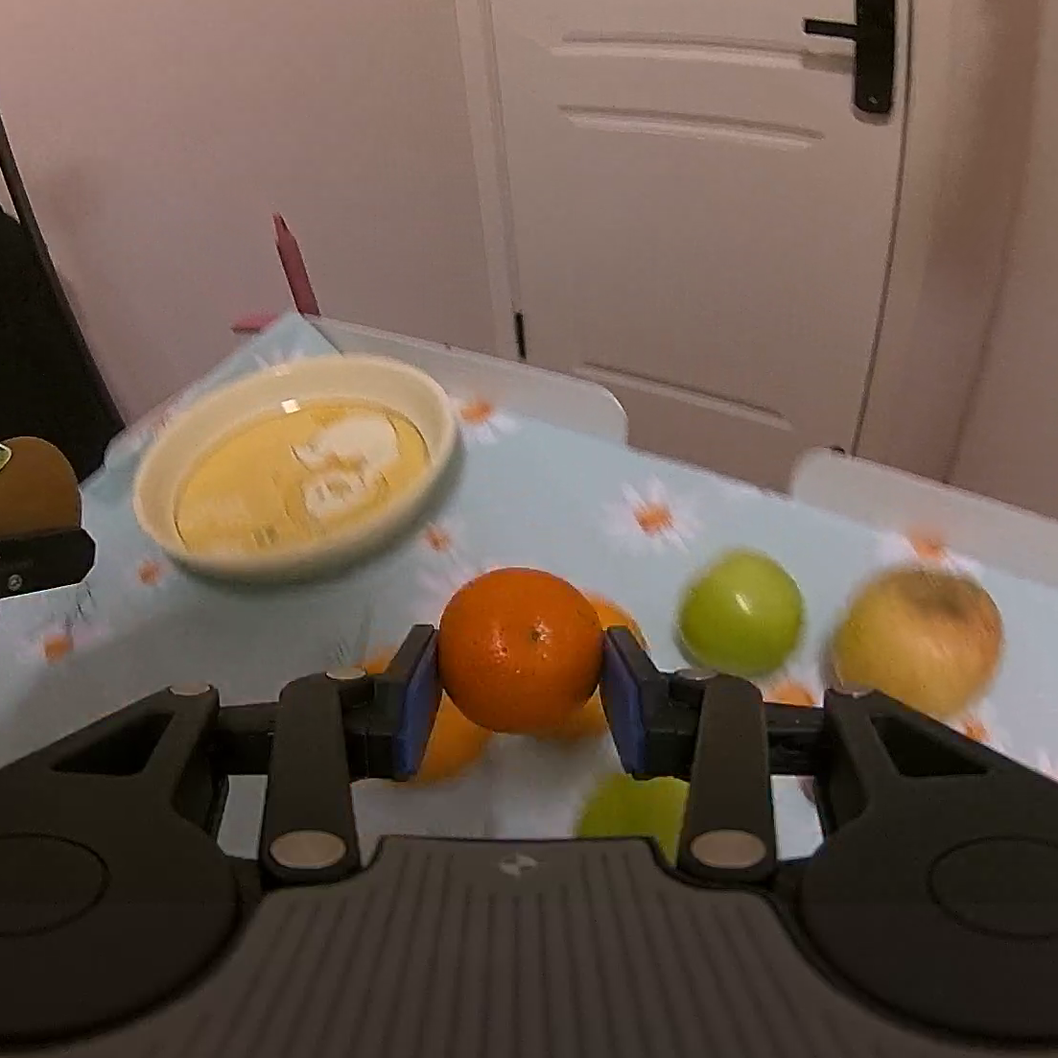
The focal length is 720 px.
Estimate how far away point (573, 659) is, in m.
0.13
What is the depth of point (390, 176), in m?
1.20
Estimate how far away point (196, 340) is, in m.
0.96
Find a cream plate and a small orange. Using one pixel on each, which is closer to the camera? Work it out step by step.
Cream plate: pixel (300, 465), depth ≈ 44.3 cm
Small orange: pixel (518, 643), depth ≈ 13.0 cm
Compare the depths: 13.0 < 44.3
Answer: small orange
